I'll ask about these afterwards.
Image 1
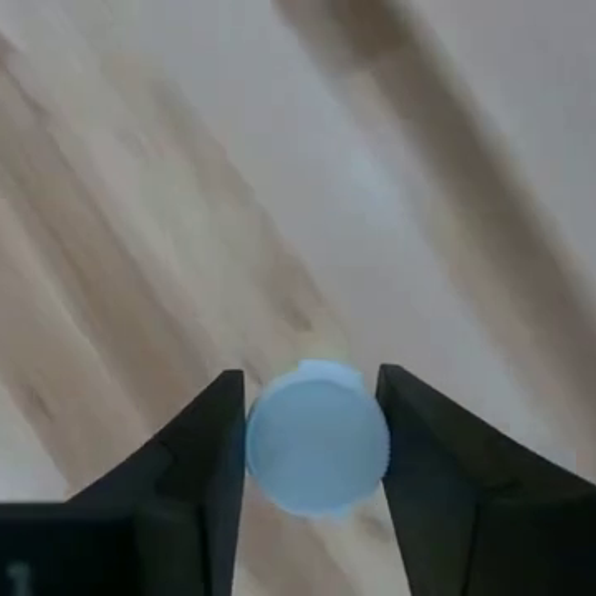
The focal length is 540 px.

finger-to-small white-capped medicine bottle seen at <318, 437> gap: 1.7 cm.
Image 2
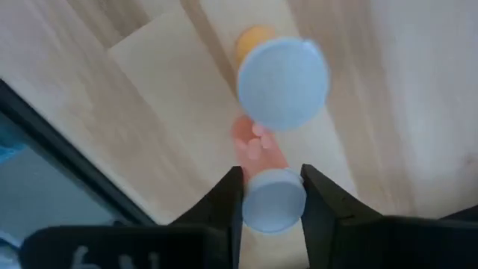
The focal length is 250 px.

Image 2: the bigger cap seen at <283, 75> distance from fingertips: 5.3 cm.
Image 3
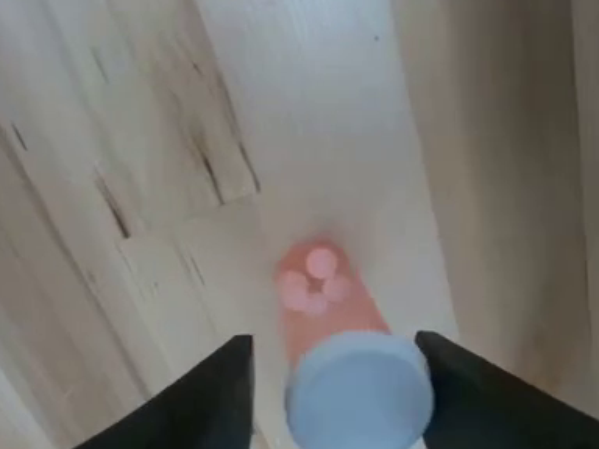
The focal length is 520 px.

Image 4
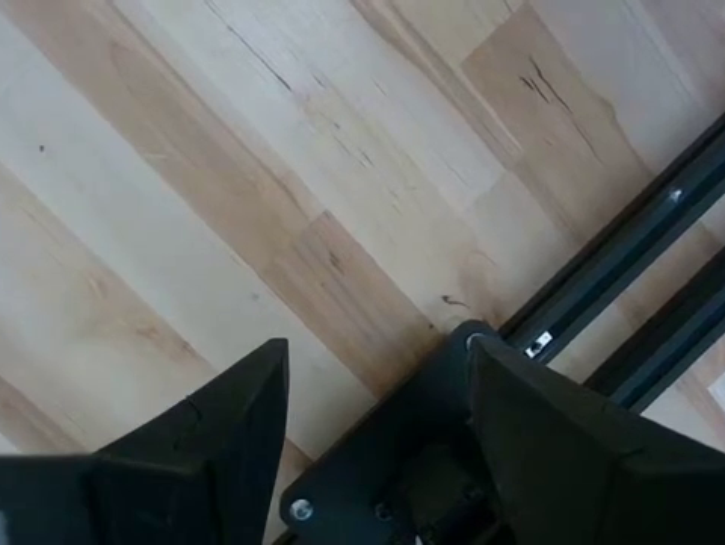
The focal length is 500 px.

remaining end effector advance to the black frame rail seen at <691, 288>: 14.2 cm.
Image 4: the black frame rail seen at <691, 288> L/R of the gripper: Right.
